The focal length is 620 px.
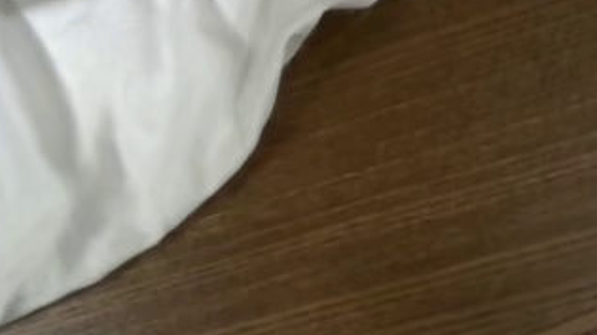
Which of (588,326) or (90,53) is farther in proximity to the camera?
(90,53)

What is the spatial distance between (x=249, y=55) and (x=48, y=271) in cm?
9.2

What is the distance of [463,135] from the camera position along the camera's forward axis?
18.4 centimetres

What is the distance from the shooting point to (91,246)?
0.622 ft

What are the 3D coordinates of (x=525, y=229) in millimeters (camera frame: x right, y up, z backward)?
(67, -18, -179)

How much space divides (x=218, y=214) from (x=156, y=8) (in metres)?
0.07

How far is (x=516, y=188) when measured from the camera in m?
0.18

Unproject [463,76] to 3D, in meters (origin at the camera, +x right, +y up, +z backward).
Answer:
(0.050, 0.027, -0.186)

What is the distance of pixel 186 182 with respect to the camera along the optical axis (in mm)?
189

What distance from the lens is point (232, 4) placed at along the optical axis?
19.5cm

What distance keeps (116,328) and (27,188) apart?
5.2 cm

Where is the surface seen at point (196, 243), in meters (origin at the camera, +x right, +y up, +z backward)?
(-0.031, -0.023, -0.187)

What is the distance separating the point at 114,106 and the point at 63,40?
28mm

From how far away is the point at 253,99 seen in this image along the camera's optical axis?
191mm

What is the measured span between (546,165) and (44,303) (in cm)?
15.8

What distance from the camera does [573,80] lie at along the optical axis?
0.18 m

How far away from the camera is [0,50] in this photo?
200 mm

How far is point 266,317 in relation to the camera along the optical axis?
182mm
